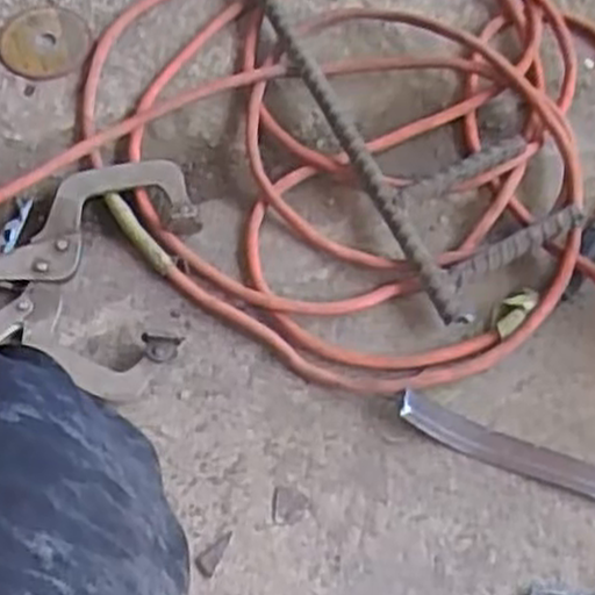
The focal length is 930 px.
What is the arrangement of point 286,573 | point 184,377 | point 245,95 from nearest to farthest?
1. point 286,573
2. point 184,377
3. point 245,95

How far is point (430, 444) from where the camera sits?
25.12 inches

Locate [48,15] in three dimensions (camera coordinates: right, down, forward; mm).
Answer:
(-201, -227, 743)

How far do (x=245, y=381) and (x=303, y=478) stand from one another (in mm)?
80

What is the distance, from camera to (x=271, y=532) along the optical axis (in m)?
0.60

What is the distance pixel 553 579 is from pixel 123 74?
18.85 inches

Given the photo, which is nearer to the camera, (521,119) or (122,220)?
(122,220)

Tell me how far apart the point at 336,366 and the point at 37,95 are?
0.31 meters

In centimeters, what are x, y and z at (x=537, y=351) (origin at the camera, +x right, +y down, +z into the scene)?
(16.8, 3.8, 67.8)

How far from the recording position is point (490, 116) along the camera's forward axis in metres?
0.76

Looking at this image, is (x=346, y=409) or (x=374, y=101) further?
(x=374, y=101)

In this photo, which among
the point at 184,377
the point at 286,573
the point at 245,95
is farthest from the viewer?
the point at 245,95

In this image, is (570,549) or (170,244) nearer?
(570,549)

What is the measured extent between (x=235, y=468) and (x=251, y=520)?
3.7 centimetres

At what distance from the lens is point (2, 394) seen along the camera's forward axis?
230 mm

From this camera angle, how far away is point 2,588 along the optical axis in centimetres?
19.7

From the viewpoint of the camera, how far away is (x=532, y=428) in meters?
0.65

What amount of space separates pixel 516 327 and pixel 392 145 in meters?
0.18

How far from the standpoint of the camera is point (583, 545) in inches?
24.14

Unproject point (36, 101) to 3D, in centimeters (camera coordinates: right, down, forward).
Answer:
(-20.3, -15.3, 71.8)

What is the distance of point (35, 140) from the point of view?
70.4cm

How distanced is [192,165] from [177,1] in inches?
5.87

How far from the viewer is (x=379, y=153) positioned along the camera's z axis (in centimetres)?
74.7
